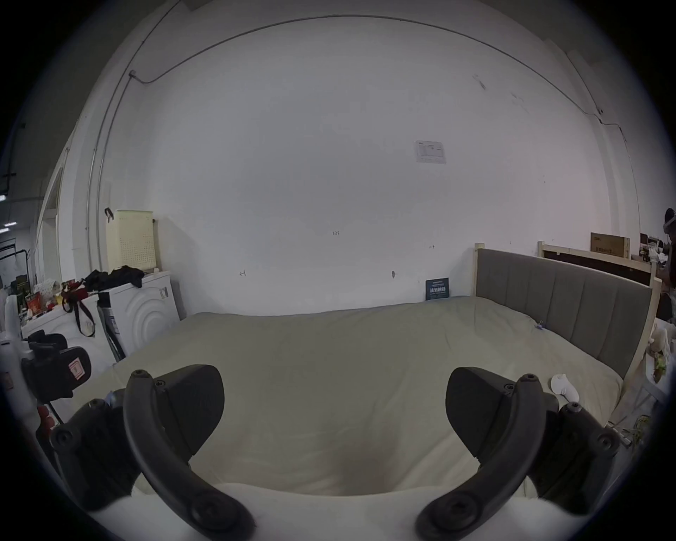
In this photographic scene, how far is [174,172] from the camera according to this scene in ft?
3.634

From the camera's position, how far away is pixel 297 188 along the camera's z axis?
114.9 centimetres

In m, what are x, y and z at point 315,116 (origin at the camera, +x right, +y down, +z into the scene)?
(-0.150, -1.024, 1.063)

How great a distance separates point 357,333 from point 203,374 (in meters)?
0.856

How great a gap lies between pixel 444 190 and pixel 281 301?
4.263 feet

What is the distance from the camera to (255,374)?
0.607 metres

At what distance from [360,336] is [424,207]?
0.883 meters

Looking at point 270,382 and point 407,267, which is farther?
point 407,267

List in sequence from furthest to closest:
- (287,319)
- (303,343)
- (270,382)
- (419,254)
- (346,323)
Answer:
(419,254)
(287,319)
(346,323)
(303,343)
(270,382)

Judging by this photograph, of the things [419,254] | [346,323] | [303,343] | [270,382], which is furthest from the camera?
[419,254]

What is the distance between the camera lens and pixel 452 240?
1188mm

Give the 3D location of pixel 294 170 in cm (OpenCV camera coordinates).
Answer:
(-27.5, -62.3, 113.0)

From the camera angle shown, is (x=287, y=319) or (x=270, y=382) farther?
(x=287, y=319)

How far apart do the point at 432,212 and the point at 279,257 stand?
102.3 centimetres

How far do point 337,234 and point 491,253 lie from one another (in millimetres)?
954

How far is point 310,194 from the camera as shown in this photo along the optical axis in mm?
1155

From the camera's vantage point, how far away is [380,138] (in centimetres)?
108.8

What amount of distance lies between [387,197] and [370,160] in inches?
10.09

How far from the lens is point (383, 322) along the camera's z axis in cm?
95.2

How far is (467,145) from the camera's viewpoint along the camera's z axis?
1065 mm

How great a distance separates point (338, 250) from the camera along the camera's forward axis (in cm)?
120.8

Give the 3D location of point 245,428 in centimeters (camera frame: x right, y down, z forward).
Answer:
(-23.7, 40.3, 37.1)
